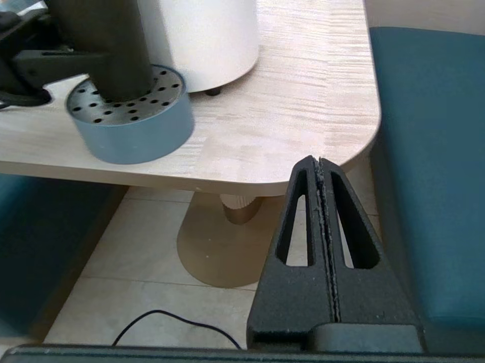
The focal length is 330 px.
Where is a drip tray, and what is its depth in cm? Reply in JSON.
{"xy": [133, 126], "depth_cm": 30.5}
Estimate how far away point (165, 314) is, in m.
0.948
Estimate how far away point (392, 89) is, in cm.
97.0
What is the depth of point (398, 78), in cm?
100.9
